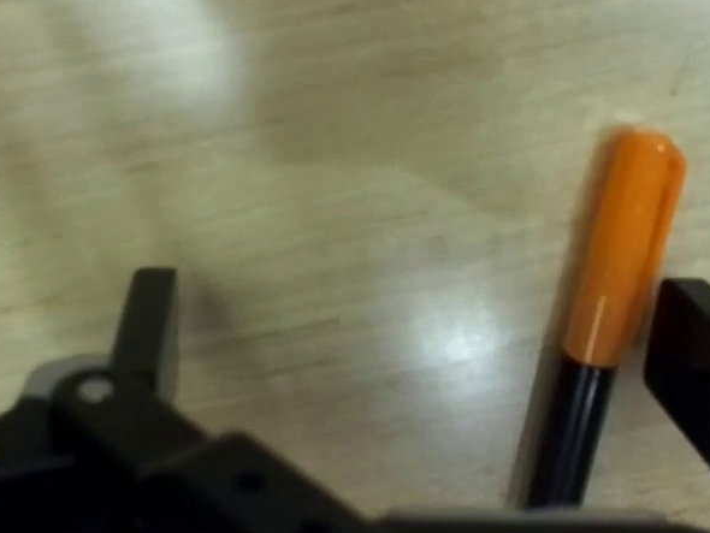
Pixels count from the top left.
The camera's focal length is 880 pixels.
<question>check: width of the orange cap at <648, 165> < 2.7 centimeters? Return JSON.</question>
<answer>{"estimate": true}</answer>
